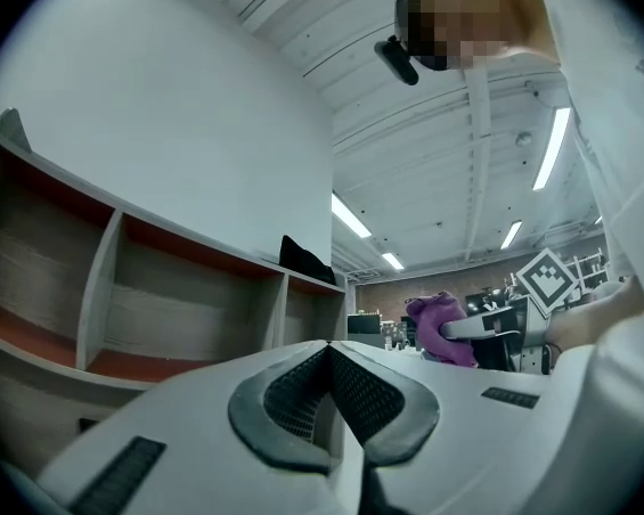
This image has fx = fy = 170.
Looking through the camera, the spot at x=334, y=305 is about 0.56 meters away.
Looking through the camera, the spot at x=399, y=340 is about 2.30 meters away.
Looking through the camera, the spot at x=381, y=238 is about 3.56 meters away.
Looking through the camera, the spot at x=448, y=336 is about 0.19 meters away.
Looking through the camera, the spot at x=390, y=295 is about 5.08 meters away.
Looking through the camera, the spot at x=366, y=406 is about 0.07 meters away.
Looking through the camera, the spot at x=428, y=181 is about 2.00 meters away.
